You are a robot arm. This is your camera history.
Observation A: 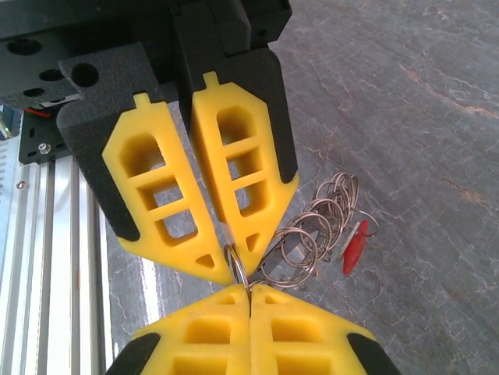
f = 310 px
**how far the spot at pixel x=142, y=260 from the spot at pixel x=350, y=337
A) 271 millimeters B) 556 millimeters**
A

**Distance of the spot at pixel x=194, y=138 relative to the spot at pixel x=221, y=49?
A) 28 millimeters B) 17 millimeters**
A

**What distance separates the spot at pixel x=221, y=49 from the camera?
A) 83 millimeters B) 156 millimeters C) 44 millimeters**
A

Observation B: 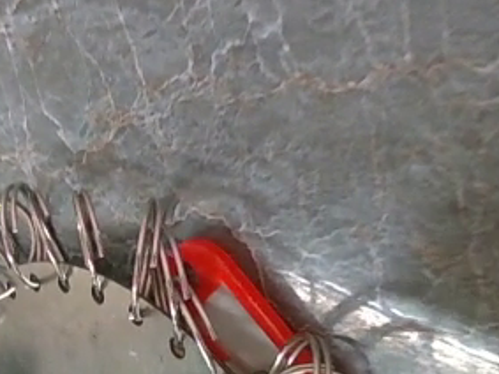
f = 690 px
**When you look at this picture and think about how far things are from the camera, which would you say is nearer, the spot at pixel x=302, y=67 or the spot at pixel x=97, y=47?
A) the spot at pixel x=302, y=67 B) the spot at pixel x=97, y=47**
A

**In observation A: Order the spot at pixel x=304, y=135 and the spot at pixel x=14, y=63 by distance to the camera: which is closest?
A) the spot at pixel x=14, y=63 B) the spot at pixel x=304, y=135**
A

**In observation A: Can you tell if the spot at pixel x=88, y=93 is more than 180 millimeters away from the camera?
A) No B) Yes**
A

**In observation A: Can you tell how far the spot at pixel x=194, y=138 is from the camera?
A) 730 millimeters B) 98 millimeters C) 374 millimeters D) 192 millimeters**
B

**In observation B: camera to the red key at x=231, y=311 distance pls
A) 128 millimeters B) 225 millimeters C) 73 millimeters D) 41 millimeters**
A

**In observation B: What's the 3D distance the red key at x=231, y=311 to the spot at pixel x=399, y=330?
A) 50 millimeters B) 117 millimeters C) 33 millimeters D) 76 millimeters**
C

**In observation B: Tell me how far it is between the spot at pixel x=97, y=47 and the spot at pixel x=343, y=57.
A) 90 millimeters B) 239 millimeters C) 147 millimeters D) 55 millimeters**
D

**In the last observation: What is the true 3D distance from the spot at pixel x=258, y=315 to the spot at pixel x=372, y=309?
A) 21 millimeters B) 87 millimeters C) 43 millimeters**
A

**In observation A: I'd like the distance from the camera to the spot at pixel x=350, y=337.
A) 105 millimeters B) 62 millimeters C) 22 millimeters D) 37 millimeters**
B

